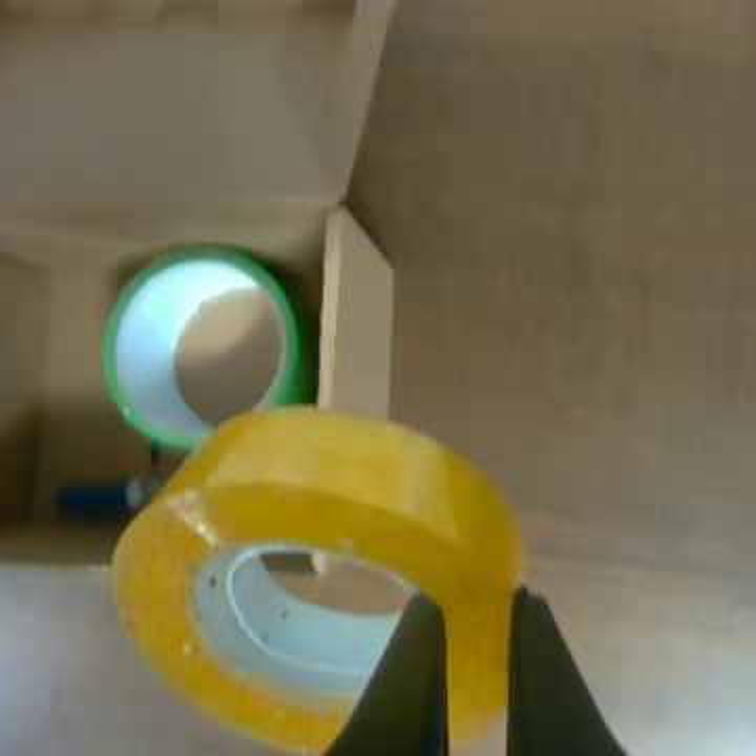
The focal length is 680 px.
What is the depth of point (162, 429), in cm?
30.1
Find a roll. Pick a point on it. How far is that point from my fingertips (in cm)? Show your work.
Where the fingertips would meet: pixel (479, 626), depth: about 9.5 cm
Roll: pixel (204, 276), depth: about 32.1 cm
Ahead = object depth - fingertip depth = 32.1 - 9.5 = 22.6 cm
Right of the fingertips: about -13.0 cm
Down from the fingertips: about -8.2 cm
Total distance = sqrt(ahead^2 + right^2 + down^2) = sqrt(22.6^2 + (-13.0)^2 + (-8.2)^2) = 27.3 cm
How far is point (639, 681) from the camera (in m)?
0.323
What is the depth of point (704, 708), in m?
0.320
